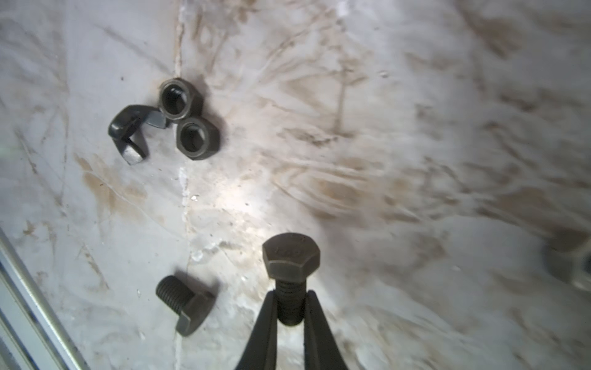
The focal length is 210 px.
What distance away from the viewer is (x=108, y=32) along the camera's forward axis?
12.8cm

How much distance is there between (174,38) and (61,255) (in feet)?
0.558

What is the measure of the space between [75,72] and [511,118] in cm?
25.1

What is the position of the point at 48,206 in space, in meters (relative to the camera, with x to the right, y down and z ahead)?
(-0.179, 0.015, 0.152)

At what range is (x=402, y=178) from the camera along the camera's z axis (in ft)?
0.362

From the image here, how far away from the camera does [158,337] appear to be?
15.0 centimetres

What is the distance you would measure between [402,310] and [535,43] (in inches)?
5.43

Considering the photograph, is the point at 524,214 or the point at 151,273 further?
the point at 151,273

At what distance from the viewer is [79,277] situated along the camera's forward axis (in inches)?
6.12

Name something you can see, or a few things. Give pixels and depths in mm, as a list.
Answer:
- black wing nut (129, 133): 123 mm
- black hex-head screw (290, 259): 79 mm

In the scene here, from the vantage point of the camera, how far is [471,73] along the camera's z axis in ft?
0.327

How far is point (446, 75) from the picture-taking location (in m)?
0.101

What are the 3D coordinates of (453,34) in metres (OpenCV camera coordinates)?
(0.077, -0.067, 0.099)

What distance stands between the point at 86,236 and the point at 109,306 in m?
0.051

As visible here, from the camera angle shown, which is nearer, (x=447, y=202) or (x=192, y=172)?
(x=447, y=202)

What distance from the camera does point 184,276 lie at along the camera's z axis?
0.140 meters

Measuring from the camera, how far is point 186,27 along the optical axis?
0.393ft
